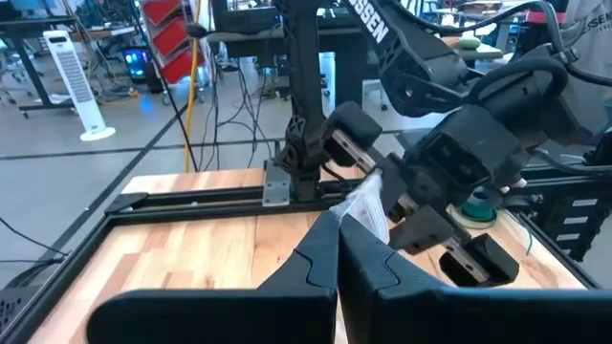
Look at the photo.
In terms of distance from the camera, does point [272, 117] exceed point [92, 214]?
Yes.
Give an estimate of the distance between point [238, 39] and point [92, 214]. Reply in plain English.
Straight-line distance, point [238, 39] to point [92, 214]: 161 cm.
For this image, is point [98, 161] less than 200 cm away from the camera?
No.
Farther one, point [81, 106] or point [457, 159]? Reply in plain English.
Comparing point [81, 106] with point [457, 159], the object at greater depth is point [81, 106].
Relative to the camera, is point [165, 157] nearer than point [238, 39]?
No.
